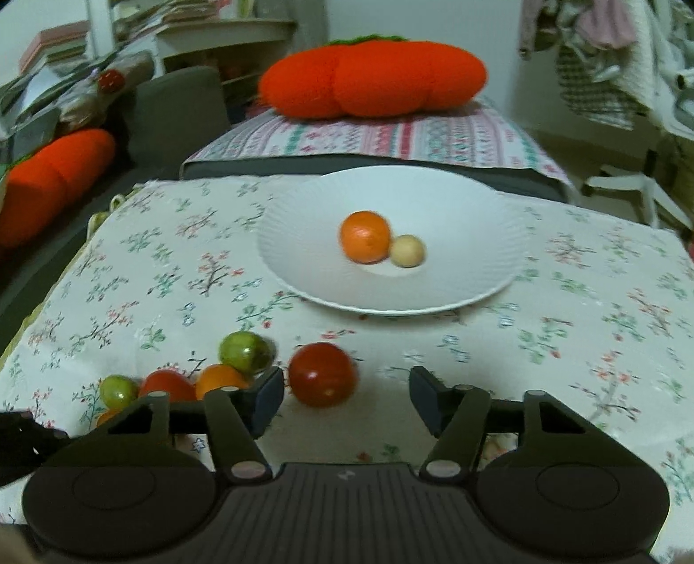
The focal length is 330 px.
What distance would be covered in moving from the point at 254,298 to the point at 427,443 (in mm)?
163

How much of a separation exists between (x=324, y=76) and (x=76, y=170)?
0.381 metres

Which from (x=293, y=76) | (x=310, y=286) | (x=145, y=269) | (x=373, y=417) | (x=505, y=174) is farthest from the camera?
(x=293, y=76)

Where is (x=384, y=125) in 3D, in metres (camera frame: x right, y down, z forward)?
(0.050, -0.205, 0.399)

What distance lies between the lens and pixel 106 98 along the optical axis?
388mm

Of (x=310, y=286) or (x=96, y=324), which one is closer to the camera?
(x=310, y=286)

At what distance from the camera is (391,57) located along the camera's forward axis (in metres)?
0.344

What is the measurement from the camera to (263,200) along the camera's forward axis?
366 millimetres

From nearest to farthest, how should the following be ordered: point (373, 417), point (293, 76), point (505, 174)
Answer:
point (373, 417)
point (505, 174)
point (293, 76)

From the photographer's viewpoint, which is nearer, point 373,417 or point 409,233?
point 373,417

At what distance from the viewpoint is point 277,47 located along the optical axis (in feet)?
4.808

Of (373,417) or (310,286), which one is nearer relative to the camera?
(373,417)

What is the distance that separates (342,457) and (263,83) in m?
0.525

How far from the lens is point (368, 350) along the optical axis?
202 mm

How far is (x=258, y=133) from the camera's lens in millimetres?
440

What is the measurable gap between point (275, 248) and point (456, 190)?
177 mm

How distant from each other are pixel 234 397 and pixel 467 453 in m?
0.068

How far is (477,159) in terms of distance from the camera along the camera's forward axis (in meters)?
0.353

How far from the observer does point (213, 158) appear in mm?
422

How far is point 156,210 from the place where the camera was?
0.367 m

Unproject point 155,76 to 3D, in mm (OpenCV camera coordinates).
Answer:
(-641, -705, 816)

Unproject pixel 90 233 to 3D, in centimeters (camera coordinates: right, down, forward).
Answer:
(-34.6, -7.0, 34.5)

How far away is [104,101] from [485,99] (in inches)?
30.68
